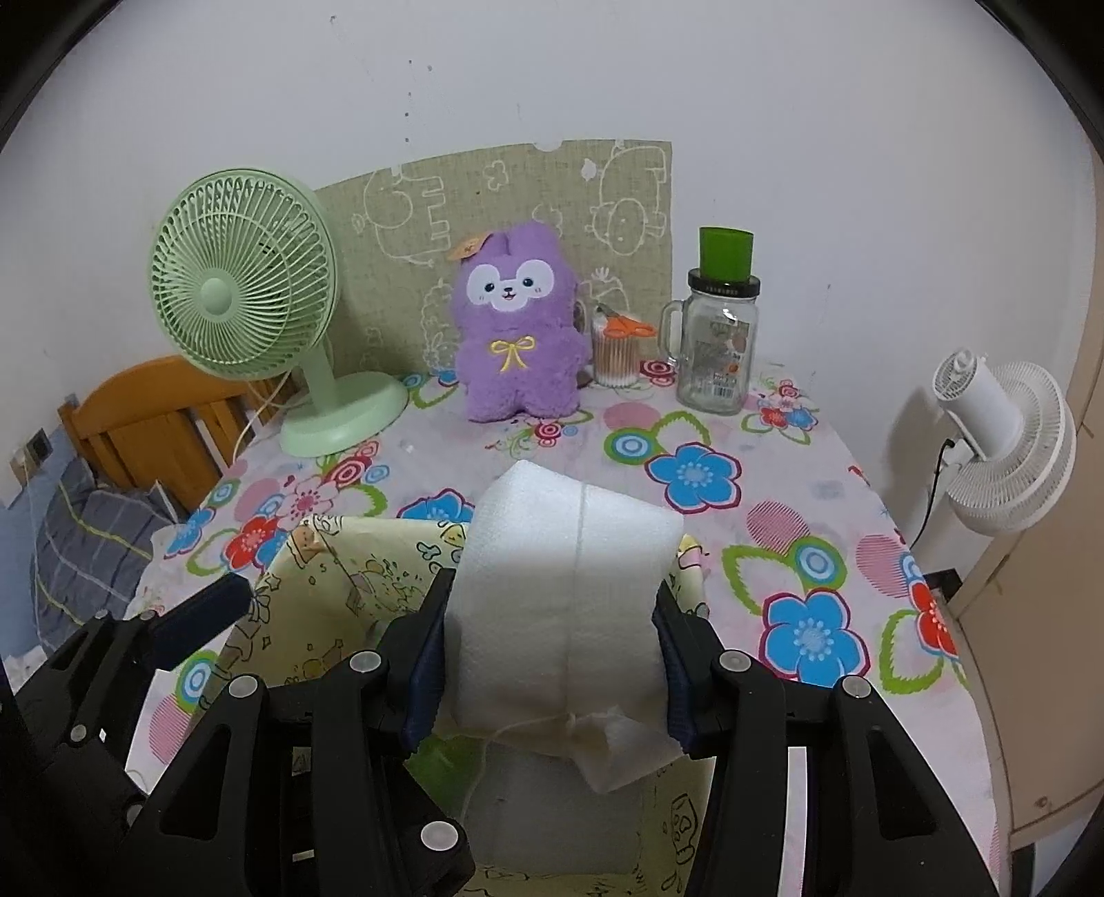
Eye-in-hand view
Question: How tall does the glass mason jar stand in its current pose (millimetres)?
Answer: roughly 131 millimeters

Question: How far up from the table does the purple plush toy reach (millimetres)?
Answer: roughly 164 millimeters

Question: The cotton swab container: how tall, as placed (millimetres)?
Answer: roughly 79 millimeters

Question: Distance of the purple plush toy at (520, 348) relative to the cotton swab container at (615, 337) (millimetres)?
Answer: roughly 93 millimeters

